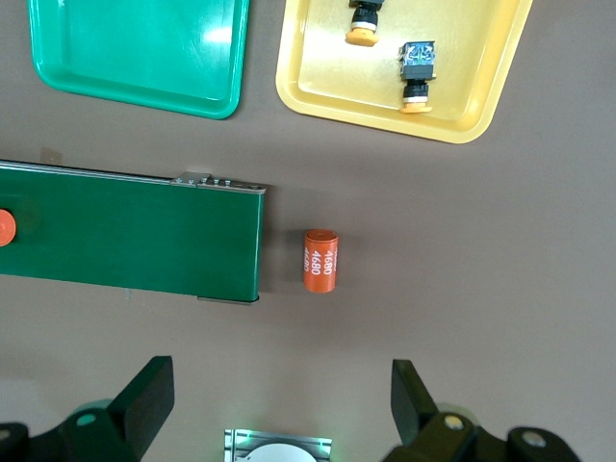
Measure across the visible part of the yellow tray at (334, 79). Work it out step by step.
Physical size ≈ 27.0 cm
Edge pixels: (277, 71), (507, 71)
Size in the image = 507 − 277 = 230 px
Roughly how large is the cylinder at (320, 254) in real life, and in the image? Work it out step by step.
Physical size ≈ 8.9 cm
Edge pixels: (320, 229), (320, 293)
Size in the image = 293 − 229 = 64 px
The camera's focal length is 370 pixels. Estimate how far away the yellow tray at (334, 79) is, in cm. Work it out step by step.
Distance = focal length × physical size ÷ size in the image = 370 × 27.0 ÷ 230 = 43.4 cm
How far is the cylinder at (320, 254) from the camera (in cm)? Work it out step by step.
Distance = focal length × physical size ÷ size in the image = 370 × 8.9 ÷ 64 = 51.5 cm
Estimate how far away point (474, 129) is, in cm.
45.6
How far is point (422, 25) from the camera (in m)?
0.439
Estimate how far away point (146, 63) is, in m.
0.464
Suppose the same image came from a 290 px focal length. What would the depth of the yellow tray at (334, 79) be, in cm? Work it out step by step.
Distance = focal length × physical size ÷ size in the image = 290 × 27.0 ÷ 230 = 34.0 cm
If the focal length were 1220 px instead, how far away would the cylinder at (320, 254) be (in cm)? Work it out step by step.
Distance = focal length × physical size ÷ size in the image = 1220 × 8.9 ÷ 64 = 169.7 cm
